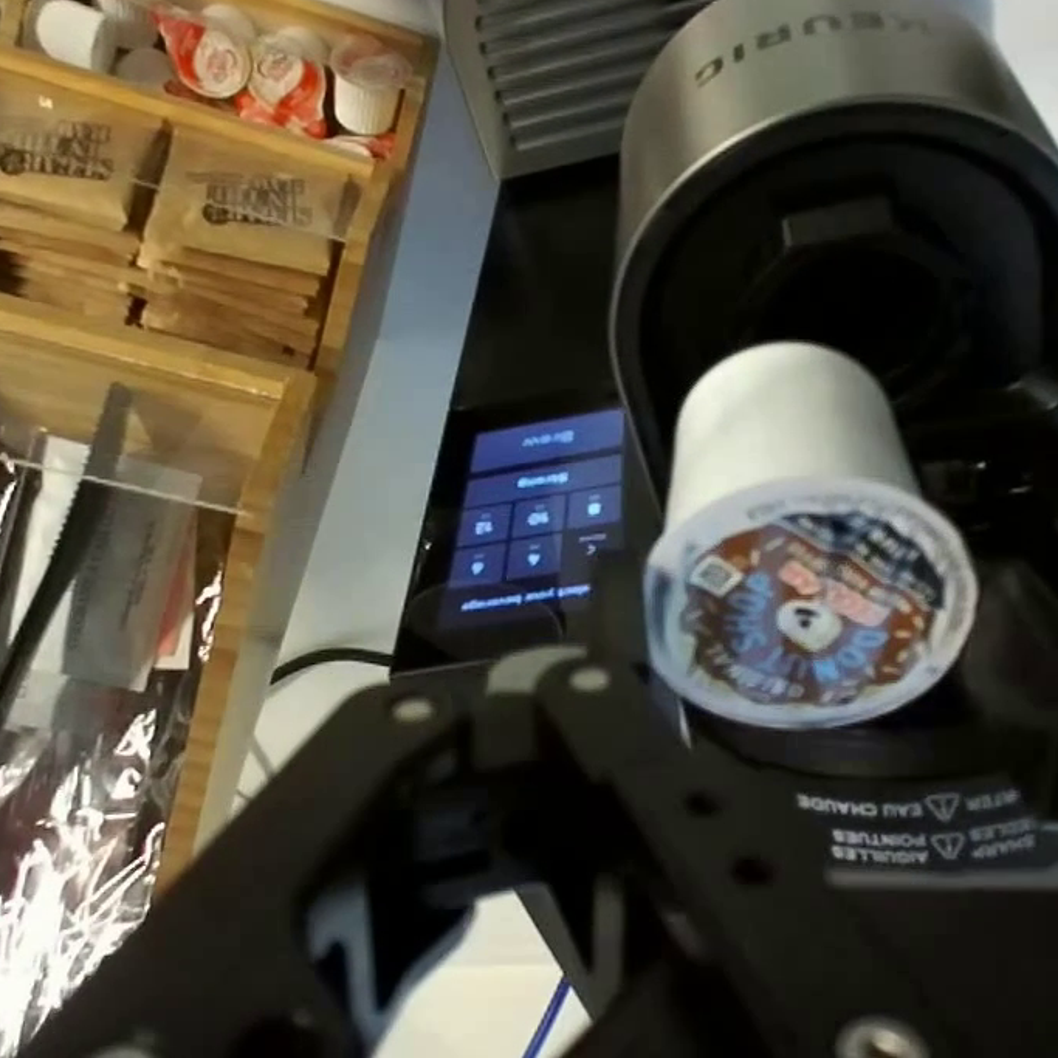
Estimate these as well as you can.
The white container @ (810, 590) appears at a camera distance of 6.2 inches.
Edge to edge, the white container @ (810, 590) spans 1.7 inches.
